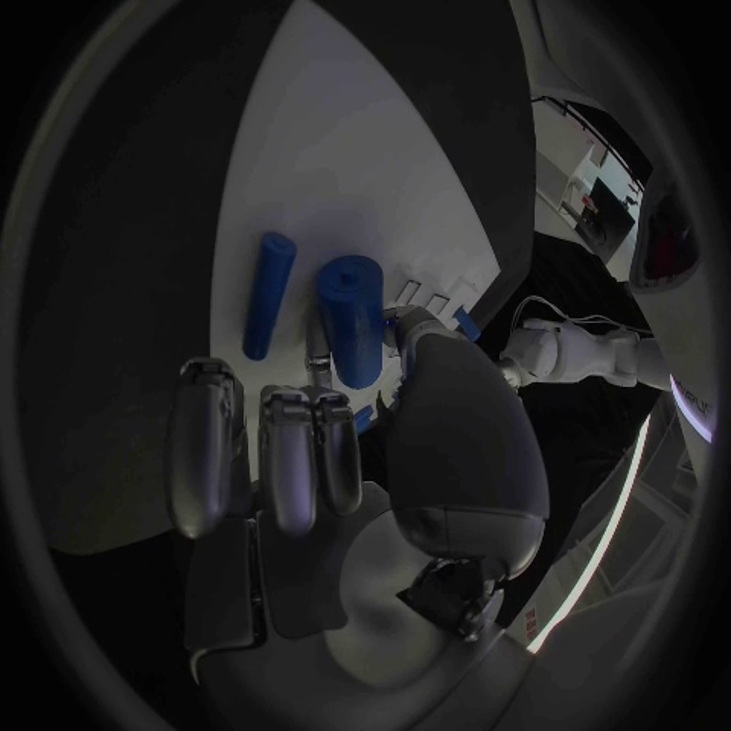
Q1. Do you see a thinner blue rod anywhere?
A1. Yes

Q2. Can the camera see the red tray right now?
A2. No

